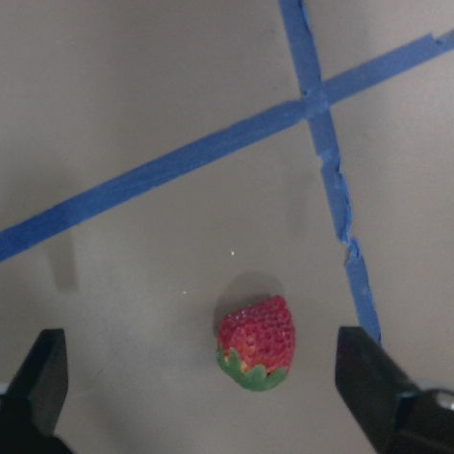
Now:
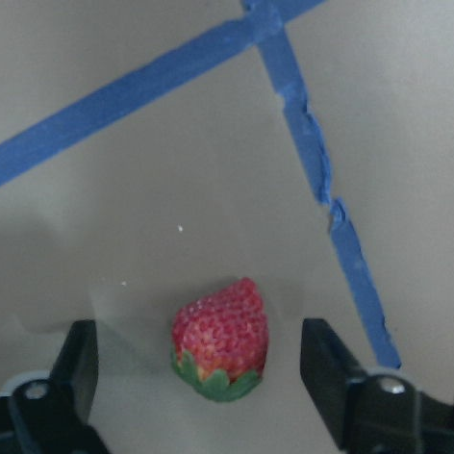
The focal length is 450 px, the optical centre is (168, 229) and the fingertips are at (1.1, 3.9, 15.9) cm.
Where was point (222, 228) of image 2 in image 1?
[264, 255]
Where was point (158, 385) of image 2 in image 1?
[203, 374]
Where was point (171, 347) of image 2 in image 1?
[218, 345]
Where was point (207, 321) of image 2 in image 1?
[251, 328]
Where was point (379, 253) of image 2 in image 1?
[382, 283]
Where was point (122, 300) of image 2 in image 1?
[180, 306]
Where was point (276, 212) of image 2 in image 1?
[306, 246]
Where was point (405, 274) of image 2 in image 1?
[400, 302]
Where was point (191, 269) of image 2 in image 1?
[237, 285]
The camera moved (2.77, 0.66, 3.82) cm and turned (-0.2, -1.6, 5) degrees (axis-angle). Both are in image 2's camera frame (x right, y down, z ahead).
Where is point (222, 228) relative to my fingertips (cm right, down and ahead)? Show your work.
In image 1: (264, 255)
Lens distortion: small
Corrected for the turn = (264, 255) rotated by (0.2, 1.6, -5) degrees = (279, 245)
Parallax in x = 279 − 222 = 57 px
Pixels from centre = 279 − 168 = 111 px
Depth = (focal length × move right − pixels from centre × move ahead) ÷ parallax = (450 × 2.77 − 111 × 3.82) ÷ 57 = (1246.5 − 424.02) ÷ 57 = 822.48 ÷ 57 = 14.4 cm
Right of the camera = (x − centre x) × depth ÷ focal length = (222 − 168) × 14.4 ÷ 450 = 1.7 cm
Down from the camera = (y − centre y) × depth ÷ focal length = (228 − 229) × 14.4 ÷ 450 = 0.0 cm
Offset = (right, down, depth) − fingertips = (1.7, 0.0, 14.4) − (1.1, 3.9, 15.9) = (0.6, -3.9, -1.5) cm
Would the fingertips close on that exact spot? no
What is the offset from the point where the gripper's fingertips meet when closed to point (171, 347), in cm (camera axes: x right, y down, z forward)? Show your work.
In image 1: (218, 345)
Lens distortion: small
Corrected for the turn = (218, 345) rotated by (0.2, 1.6, -5) degrees = (241, 338)
Parallax in x = 241 − 171 = 70 px
Pixels from centre = 241 − 168 = 73 px
Depth = (focal length × move right − pixels from centre × move ahead) ÷ parallax = (450 × 2.77 − 73 × 3.82) ÷ 70 = (1246.5 − 278.86) ÷ 70 = 967.64 ÷ 70 = 13.8 cm
Right of the camera = (x − centre x) × depth ÷ focal length = (171 − 168) × 13.8 ÷ 450 = 0.1 cm
Down from the camera = (y − centre y) × depth ÷ focal length = (347 − 229) × 13.8 ÷ 450 = 3.6 cm
Offset = (right, down, depth) − fingertips = (0.1, 3.6, 13.8) − (1.1, 3.9, 15.9) = (-1.0, -0.3, -2.1) cm
Would the fingertips close on that exact spot? yes
